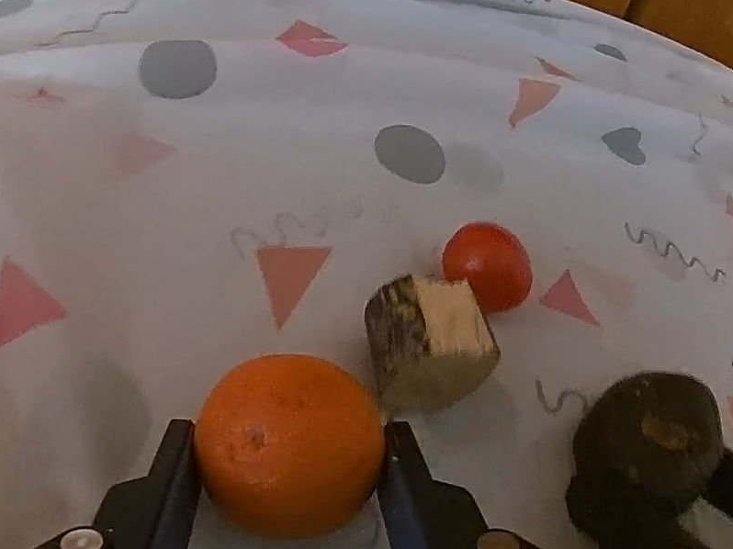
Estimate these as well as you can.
Question: Tell me how wide the orange at column 288, row 435 is. Report lengths in centimeters. Format: JSON
Answer: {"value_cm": 3.7}

Question: If I'm looking through this camera, how far away is the tomato at column 482, row 253, in centimeters? Format: JSON
Answer: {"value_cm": 16.7}

Question: Give me the depth of the orange at column 288, row 435. Report lengths in centimeters. Format: JSON
Answer: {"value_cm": 10.0}

